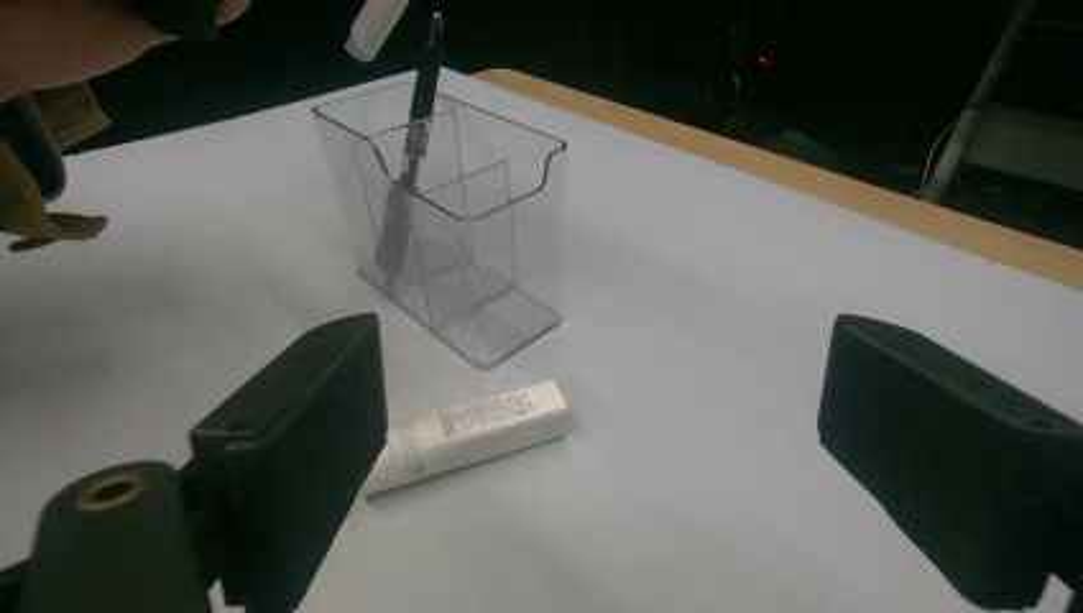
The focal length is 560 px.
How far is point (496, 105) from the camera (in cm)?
57.1
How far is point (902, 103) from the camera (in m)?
1.534
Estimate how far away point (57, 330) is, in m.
0.300
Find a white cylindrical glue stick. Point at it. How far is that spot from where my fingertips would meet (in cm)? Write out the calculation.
Where the fingertips would meet: at (585, 349), depth: about 11.2 cm
White cylindrical glue stick: at (509, 422), depth: about 22.6 cm
Ahead = object depth - fingertip depth = 22.6 - 11.2 = 11.4 cm
Right of the fingertips: about -2.2 cm
Down from the fingertips: about 3.8 cm
Total distance = sqrt(ahead^2 + right^2 + down^2) = sqrt(11.4^2 + (-2.2)^2 + 3.8^2) = 12.2 cm
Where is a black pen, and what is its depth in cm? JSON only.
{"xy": [397, 210], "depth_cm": 25.8}
